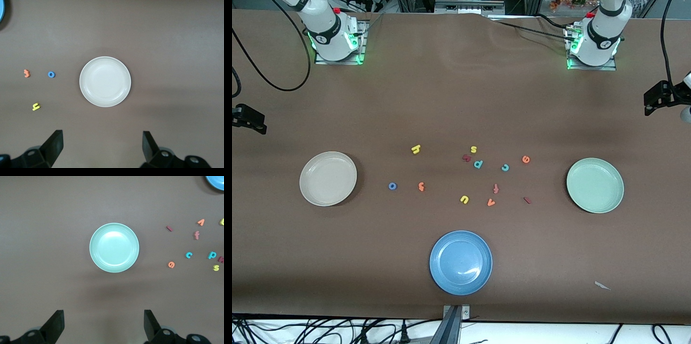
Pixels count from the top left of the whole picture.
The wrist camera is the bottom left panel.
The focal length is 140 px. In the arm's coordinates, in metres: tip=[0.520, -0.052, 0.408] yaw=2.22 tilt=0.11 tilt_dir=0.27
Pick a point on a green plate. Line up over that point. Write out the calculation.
Green plate: pixel (113, 248)
Where the gripper would land: (114, 257)
Offset right in the image ≈ -0.003 m
Offset up in the image ≈ 0.039 m
Image right, in the arm's axes = (cos(yaw), sin(yaw)) = (cos(2.22), sin(2.22)) = (-0.605, 0.797)
Image up, in the arm's axes = (-sin(yaw), cos(yaw)) = (-0.797, -0.605)
Move = offset right · image right + offset up · image up = -0.003 · (-0.605, 0.797) + 0.039 · (-0.797, -0.605) = (-0.029, -0.026) m
New position = tip + move = (0.520, -0.052) + (-0.029, -0.026) = (0.491, -0.078) m
Distance to move = √((-0.029)² + (-0.026)²) = 0.039 m
Lined up to begin with (within 0.02 m)? 0.039 ≥ 0.02, so no
